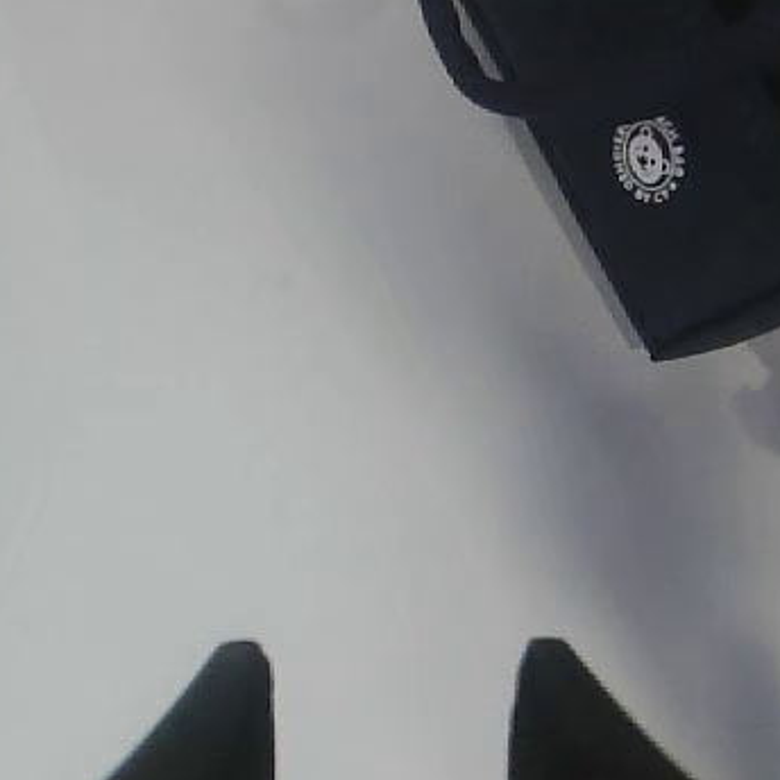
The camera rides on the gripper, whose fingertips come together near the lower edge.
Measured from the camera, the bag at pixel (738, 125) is 371 millimeters away.
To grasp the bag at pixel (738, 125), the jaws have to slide right.
